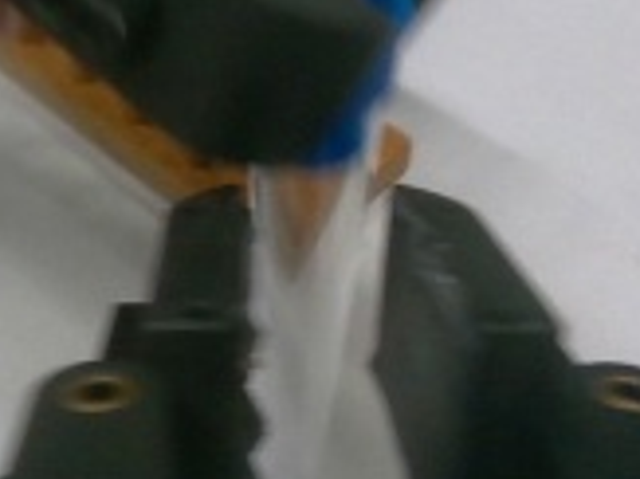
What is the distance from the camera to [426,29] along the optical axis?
1.141 feet

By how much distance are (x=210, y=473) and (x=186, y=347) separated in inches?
0.52

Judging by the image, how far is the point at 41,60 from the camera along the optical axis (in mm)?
299

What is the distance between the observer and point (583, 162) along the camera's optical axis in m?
0.303

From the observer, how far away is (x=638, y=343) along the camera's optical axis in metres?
0.256

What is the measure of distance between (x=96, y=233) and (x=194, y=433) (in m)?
0.197

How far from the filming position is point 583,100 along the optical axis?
12.74 inches

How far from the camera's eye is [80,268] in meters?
0.261

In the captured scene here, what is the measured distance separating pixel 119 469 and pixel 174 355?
0.057ft

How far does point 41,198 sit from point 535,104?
18.1 centimetres

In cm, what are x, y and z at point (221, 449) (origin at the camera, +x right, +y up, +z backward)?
(-1.0, -2.1, -8.4)

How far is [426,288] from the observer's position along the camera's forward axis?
0.092 metres

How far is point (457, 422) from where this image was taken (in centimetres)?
8.2

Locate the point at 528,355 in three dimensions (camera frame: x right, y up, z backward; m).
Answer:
(0.019, -0.011, -0.081)

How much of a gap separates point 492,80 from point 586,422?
0.270 meters

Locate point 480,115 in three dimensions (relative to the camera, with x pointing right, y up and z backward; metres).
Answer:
(0.057, 0.045, -0.316)

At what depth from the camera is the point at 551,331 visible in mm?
81
